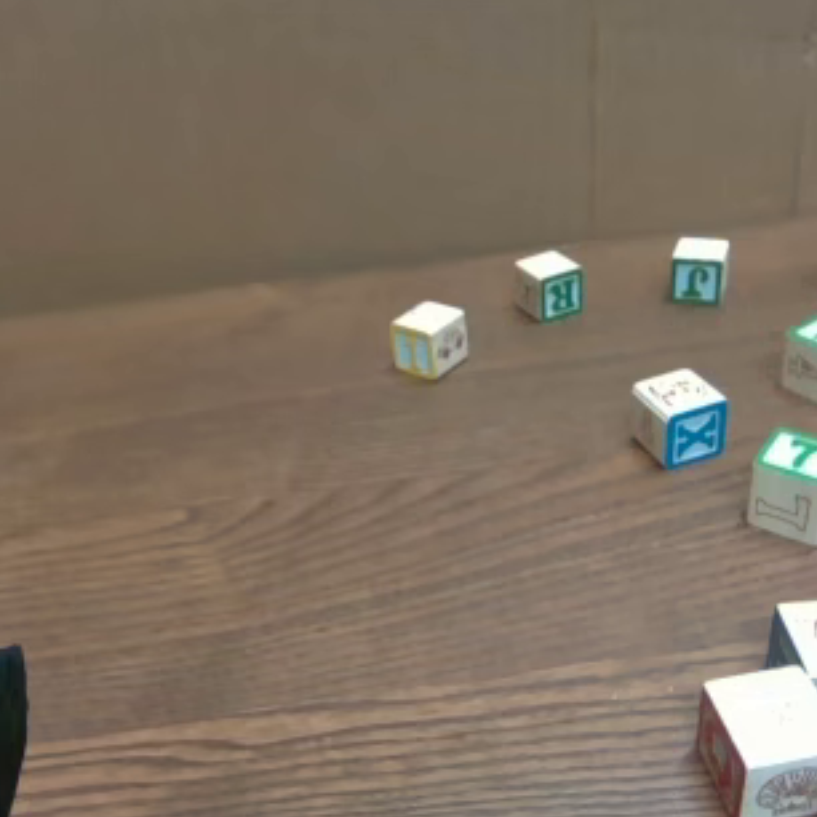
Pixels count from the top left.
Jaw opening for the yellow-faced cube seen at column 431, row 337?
3.9 cm
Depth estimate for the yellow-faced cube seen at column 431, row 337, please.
46.2 cm
